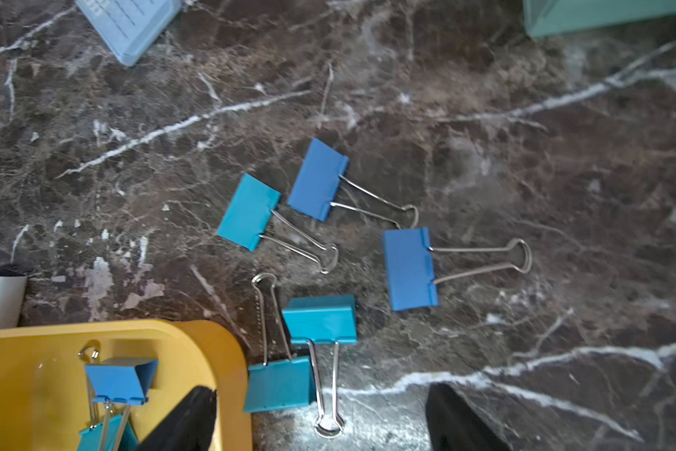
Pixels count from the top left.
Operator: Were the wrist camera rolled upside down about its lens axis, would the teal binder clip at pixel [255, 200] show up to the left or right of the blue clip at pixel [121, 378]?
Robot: left
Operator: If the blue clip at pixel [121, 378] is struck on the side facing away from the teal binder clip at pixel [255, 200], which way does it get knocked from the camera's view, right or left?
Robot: right
